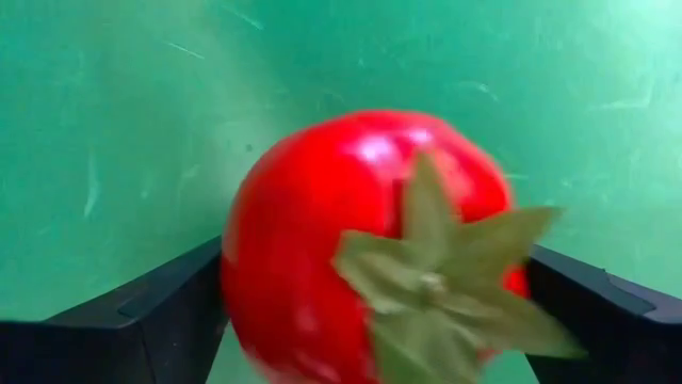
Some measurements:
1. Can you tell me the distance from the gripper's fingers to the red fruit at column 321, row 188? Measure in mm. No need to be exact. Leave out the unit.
45
